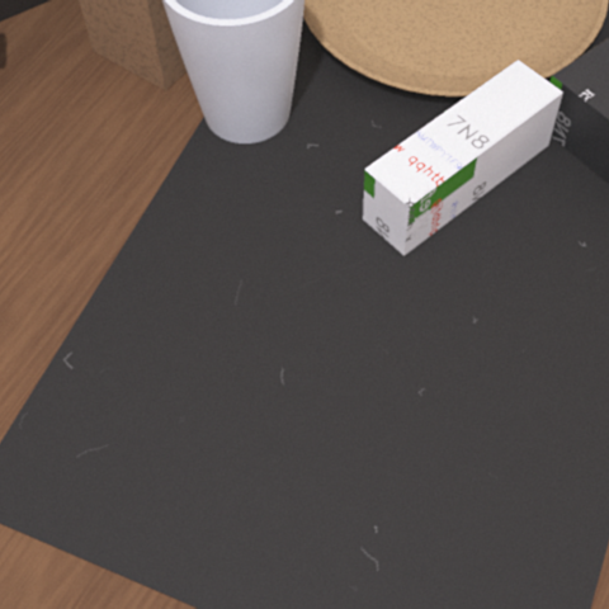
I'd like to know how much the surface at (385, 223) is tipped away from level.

90 deg

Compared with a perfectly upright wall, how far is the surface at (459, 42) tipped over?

90 deg

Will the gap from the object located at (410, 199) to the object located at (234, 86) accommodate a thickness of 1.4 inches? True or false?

true

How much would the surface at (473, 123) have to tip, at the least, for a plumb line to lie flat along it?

90 deg

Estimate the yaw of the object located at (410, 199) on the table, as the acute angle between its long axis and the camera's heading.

52 deg

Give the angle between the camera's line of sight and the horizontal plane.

58 deg

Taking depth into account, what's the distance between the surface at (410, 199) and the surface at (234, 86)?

3.5 inches

